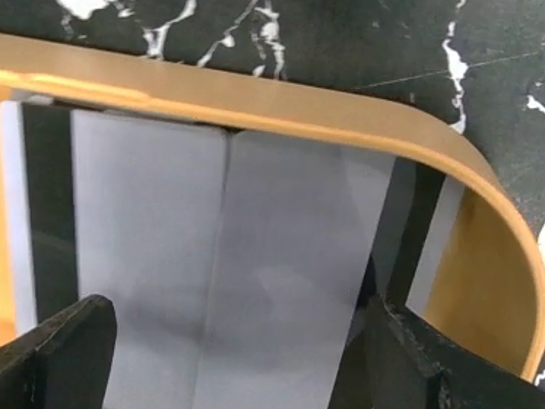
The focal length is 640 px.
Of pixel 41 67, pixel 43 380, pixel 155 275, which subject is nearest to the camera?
pixel 43 380

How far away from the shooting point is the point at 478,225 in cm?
14.6

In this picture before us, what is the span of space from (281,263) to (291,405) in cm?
4.1

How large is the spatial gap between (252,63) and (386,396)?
0.083 metres

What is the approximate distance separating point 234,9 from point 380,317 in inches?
3.10

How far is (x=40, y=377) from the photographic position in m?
0.103

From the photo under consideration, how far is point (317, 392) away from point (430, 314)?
1.41 inches

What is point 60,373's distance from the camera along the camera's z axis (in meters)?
0.112

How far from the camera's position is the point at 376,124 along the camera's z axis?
0.121 meters

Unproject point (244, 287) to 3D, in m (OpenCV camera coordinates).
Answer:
(-0.007, 0.020, 0.152)

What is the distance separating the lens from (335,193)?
14.3 cm

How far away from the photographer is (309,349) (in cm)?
15.8

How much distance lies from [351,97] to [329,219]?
0.028m

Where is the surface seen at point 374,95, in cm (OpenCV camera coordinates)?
(2.4, -2.6, 15.3)

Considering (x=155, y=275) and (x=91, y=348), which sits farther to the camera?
(x=155, y=275)

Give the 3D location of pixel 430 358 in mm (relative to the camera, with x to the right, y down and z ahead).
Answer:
(26, 25, 103)

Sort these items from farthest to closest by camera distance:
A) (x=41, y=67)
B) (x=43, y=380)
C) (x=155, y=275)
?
(x=155, y=275) > (x=41, y=67) > (x=43, y=380)

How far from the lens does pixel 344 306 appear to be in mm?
154

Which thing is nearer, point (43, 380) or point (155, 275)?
point (43, 380)

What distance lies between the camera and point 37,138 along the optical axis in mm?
144

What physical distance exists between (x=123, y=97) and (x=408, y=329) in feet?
0.225

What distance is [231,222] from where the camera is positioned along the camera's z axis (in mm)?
145

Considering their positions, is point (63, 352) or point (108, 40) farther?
point (108, 40)
